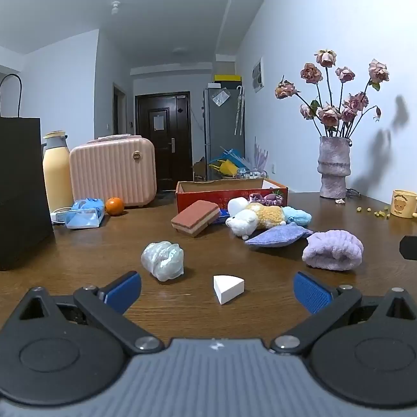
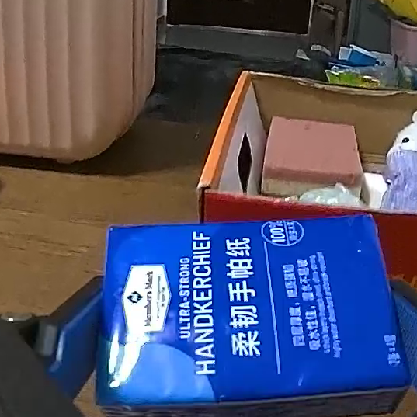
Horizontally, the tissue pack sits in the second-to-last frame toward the left.
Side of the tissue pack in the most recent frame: right.
